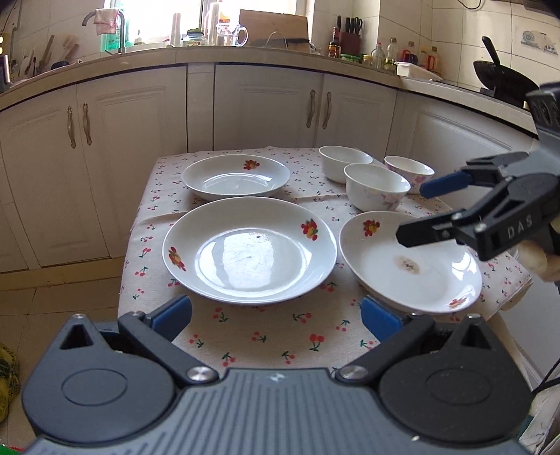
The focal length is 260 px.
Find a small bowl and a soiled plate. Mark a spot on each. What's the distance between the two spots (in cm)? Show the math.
Small bowl: pixel (331, 166), depth ≈ 45.6 cm
Soiled plate: pixel (238, 250), depth ≈ 28.6 cm
Offset in the image plane ≈ 20.0 cm
Depth offset = 45.6 - 28.6 = 17.0 cm
Distance = sqrt(offset in the image plane^2 + depth offset^2) = sqrt(20.0^2 + 17.0^2) = 26.2 cm
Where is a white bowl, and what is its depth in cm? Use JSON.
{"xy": [366, 193], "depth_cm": 35.5}
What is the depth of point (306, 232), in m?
0.306
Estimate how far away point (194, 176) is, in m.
0.424
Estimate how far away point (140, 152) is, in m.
0.729
